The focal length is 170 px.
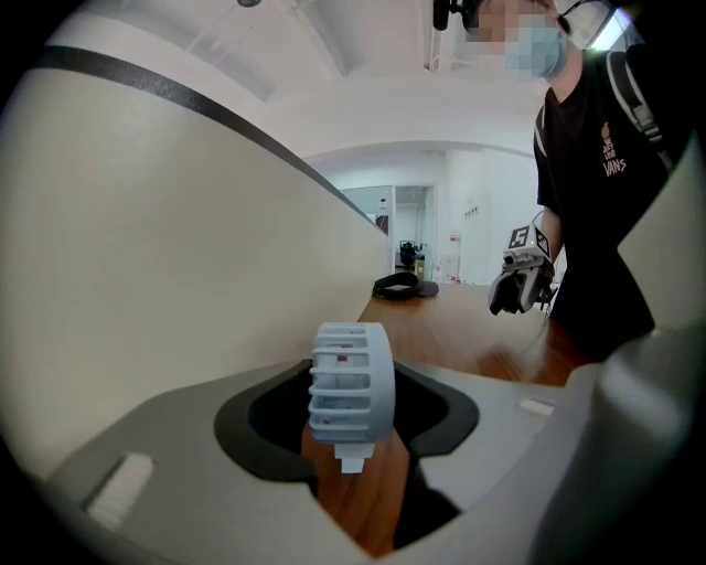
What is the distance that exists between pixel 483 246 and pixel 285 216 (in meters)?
2.68

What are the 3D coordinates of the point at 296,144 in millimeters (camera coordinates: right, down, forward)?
(-800, -1996, 1966)

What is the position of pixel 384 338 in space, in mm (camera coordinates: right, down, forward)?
(21, 36, 98)

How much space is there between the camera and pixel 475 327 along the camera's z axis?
0.33 meters

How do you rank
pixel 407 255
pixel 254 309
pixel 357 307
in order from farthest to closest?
pixel 407 255 → pixel 357 307 → pixel 254 309

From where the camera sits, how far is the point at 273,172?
0.366 feet

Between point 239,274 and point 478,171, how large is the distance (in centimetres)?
319.9

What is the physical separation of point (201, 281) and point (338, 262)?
7.80 inches

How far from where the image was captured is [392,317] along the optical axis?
1.353ft

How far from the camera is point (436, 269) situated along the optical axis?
3268mm

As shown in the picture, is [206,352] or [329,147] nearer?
[206,352]

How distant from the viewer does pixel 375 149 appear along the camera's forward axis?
73.74 inches

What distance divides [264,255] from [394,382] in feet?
0.38

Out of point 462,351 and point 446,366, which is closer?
point 446,366

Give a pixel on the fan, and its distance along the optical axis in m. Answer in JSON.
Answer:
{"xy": [352, 376], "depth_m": 0.083}

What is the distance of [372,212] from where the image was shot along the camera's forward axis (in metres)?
3.90

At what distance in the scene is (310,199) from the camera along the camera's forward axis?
0.17 meters

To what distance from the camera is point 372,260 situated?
572mm
